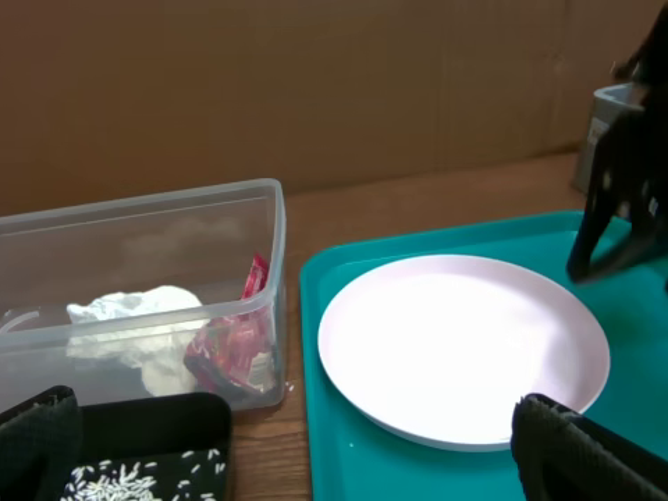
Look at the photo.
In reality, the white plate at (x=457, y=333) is 7.1 inches wide.
